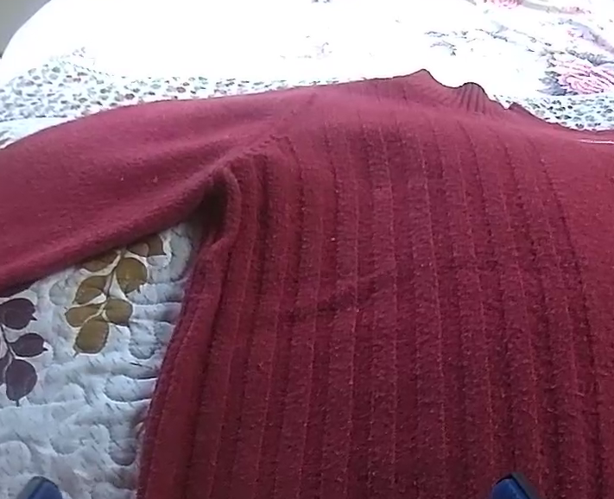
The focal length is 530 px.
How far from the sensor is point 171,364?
275 mm

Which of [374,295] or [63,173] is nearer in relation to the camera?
[374,295]

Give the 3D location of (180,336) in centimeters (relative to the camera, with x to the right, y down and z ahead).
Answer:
(-7.0, 4.7, 28.4)

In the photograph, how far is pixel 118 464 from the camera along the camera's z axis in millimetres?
257

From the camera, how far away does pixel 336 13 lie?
968 mm

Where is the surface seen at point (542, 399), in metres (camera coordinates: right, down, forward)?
(0.117, 0.070, 0.235)

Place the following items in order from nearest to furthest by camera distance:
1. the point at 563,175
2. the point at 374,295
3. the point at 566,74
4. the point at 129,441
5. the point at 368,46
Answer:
the point at 129,441
the point at 374,295
the point at 563,175
the point at 566,74
the point at 368,46

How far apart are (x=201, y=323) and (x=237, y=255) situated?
0.051 meters

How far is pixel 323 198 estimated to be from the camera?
34.8 cm

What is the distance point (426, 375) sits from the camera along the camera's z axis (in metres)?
0.256

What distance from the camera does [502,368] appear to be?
0.248m

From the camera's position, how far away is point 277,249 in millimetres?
322

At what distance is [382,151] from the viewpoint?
371mm

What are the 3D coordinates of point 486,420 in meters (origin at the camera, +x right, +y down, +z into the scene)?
(0.087, 0.079, 0.234)

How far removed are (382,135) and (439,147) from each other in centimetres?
4.4

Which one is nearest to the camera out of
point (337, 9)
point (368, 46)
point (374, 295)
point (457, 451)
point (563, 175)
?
point (457, 451)

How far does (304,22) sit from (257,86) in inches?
18.56

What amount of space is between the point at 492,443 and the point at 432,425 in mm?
31

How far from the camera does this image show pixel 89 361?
289mm

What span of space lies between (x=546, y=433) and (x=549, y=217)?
0.446ft

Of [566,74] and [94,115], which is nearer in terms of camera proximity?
[94,115]

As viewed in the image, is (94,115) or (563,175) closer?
(563,175)

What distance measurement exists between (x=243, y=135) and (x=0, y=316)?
0.689ft
